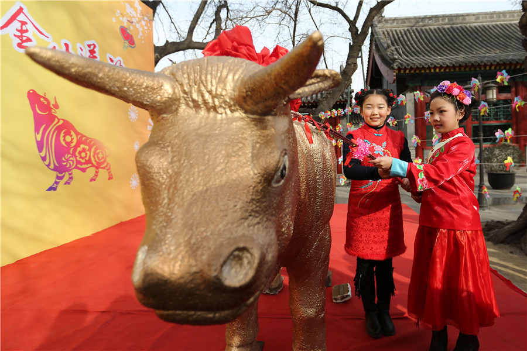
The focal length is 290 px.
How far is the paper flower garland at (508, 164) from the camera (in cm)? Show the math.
Endpoints: (507, 156), (511, 171)
True size ≈ 17.9 cm
Size in pixels = √((511 − 507)² + (171 − 156)²) = 16 px
Depth = focal length × true size / size in pixels = 290 × 17.9 / 16 = 324.4 cm
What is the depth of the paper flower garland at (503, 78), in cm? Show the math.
Endpoints: (503, 69), (503, 85)
True size ≈ 18.0 cm
Size in pixels = 85 − 69 = 16 px
Depth = focal length × true size / size in pixels = 290 × 18.0 / 16 = 326.2 cm
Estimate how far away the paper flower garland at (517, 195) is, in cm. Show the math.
Endpoints: (517, 186), (518, 201)
True size ≈ 19.4 cm
Size in pixels = √((518 − 517)² + (201 − 186)²) = 15 px
Depth = focal length × true size / size in pixels = 290 × 19.4 / 15 = 375.1 cm
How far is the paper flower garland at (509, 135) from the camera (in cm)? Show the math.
Endpoints: (508, 128), (510, 143)
True size ≈ 17.0 cm
Size in pixels = √((510 − 508)² + (143 − 128)²) = 15 px
Depth = focal length × true size / size in pixels = 290 × 17.0 / 15 = 328.7 cm
